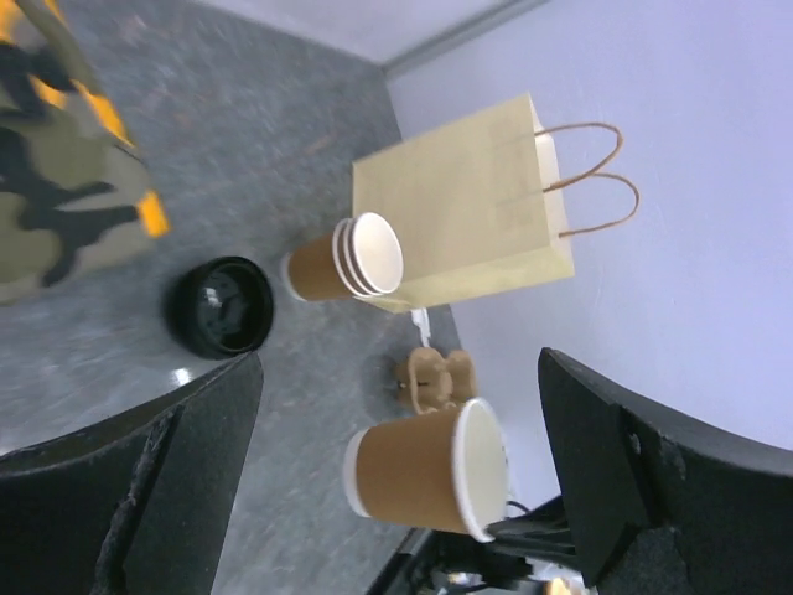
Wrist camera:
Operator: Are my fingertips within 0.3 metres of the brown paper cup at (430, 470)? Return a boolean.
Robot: true
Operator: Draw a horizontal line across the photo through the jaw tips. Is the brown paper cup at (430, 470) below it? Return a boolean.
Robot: true
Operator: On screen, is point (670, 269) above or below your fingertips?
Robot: above
